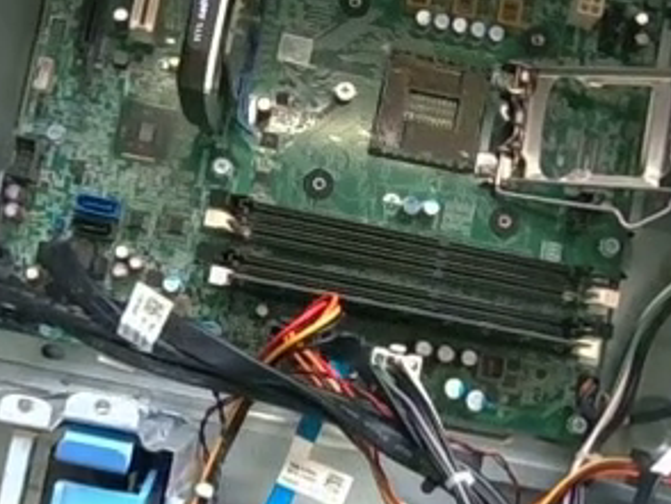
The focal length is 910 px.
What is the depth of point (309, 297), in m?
0.338
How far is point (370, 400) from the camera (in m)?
0.302
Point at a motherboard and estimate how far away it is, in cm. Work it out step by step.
Location: (354, 37)
Edge pixels: (43, 16), (670, 160)
Size in the image = sqrt((670 - 43)^2 + (160 - 16)^2) = 643 px
Actual size: about 24.9 cm
Distance = focal length * actual size / size in the image = 910 * 24.9 / 643 = 35.2 cm
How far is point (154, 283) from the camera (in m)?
0.354
